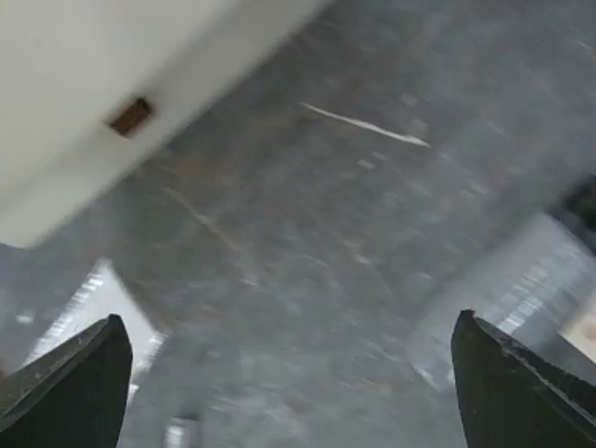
Which is farther away in this picture, the point at (305, 57) or the point at (10, 382)? -> The point at (305, 57).
Which one is closer up, the point at (547, 369) or the point at (286, 309)? -> The point at (547, 369).
What is the depth separation between the point at (568, 436) and the point at (399, 113), the farther of the two? Round it. -> 0.23 m.
